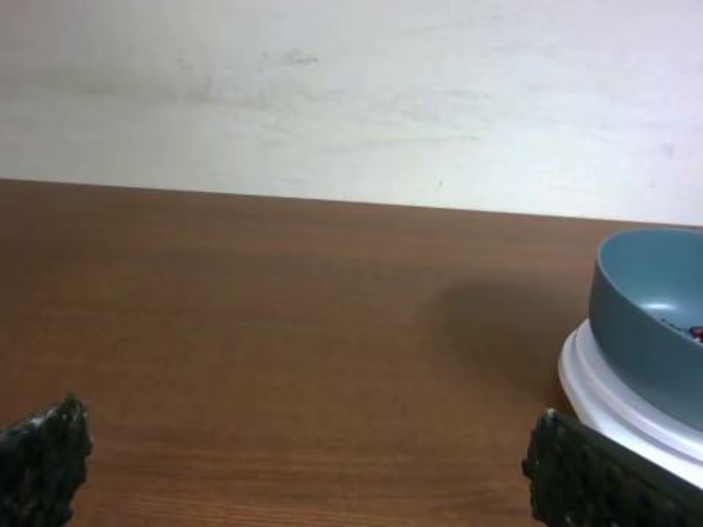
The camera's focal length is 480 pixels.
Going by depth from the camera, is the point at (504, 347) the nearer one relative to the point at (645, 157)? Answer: Yep
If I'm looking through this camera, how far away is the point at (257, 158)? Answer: 23.6 inches
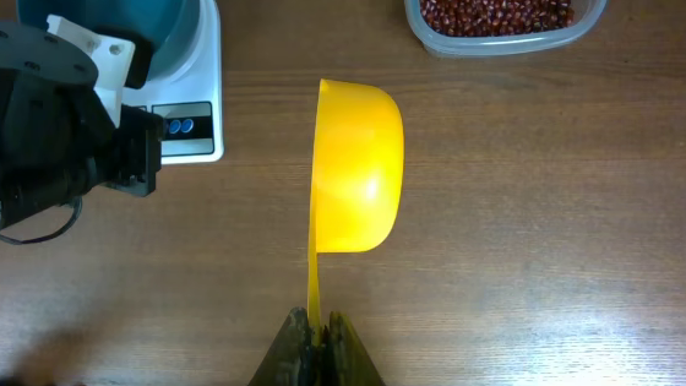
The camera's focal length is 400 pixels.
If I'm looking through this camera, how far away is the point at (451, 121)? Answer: 16.1 inches
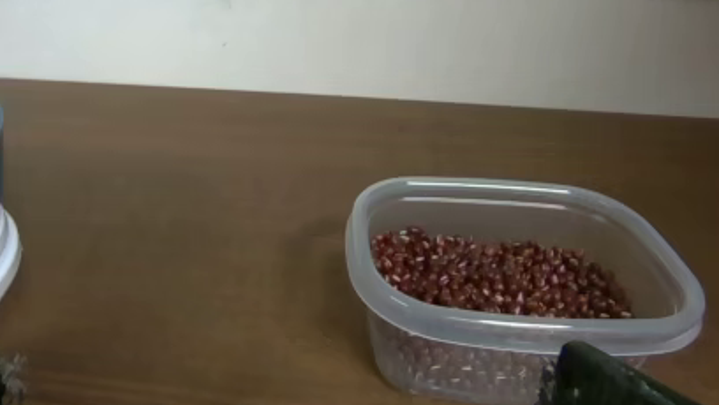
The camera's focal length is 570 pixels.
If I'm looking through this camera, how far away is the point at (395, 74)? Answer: 24.3 inches
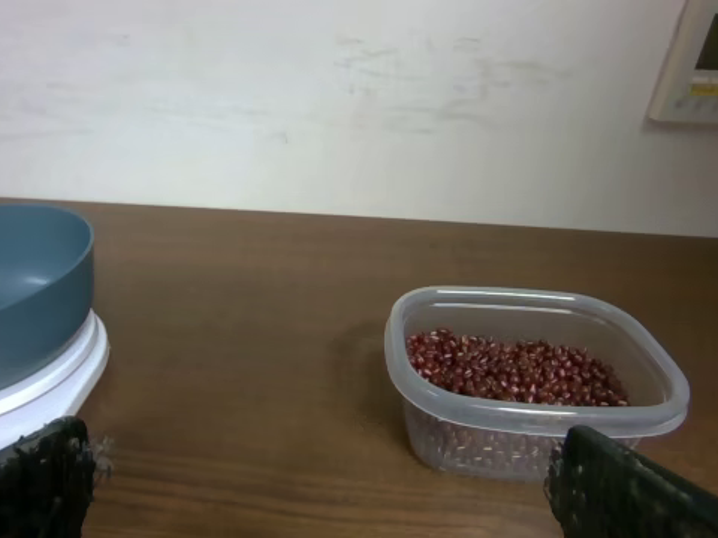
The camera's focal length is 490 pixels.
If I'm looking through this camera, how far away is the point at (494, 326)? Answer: 13.5 inches
